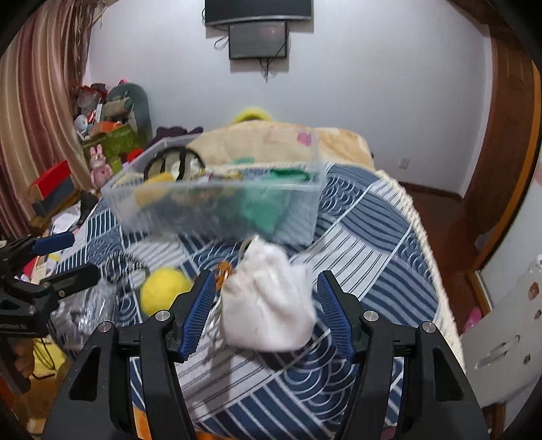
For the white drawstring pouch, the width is 5.8 cm.
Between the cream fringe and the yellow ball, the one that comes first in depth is the yellow ball.
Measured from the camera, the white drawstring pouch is 11.8 cm away.
